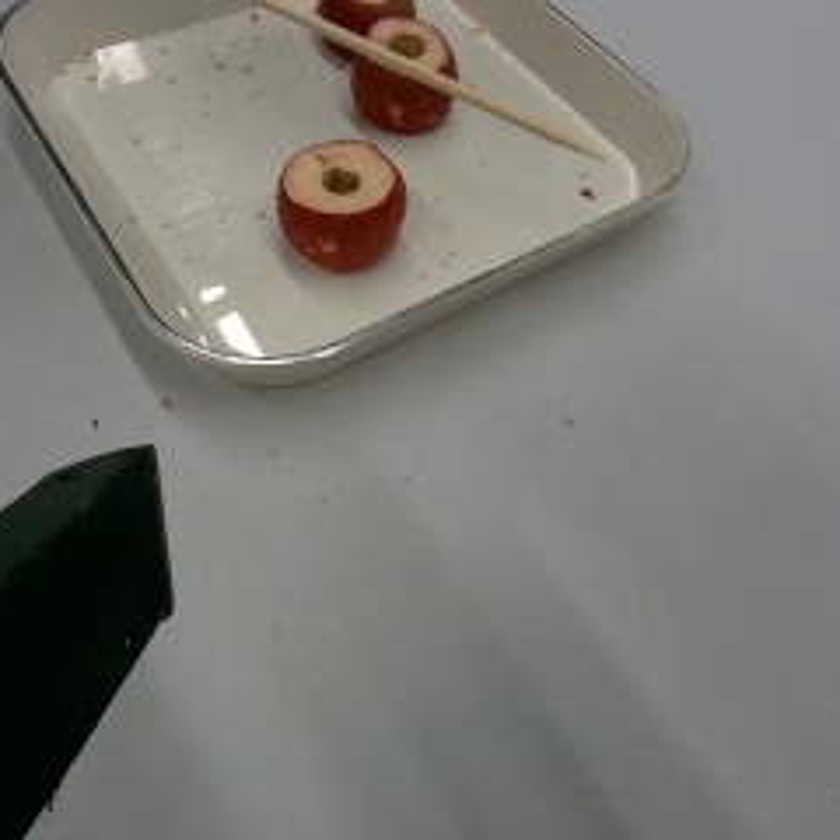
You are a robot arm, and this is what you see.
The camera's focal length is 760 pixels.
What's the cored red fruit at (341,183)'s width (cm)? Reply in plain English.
It measures about 2.9 cm.
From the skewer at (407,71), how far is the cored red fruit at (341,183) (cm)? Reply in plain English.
I'd say 4.1 cm.
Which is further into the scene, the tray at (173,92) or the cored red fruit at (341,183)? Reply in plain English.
That's the tray.
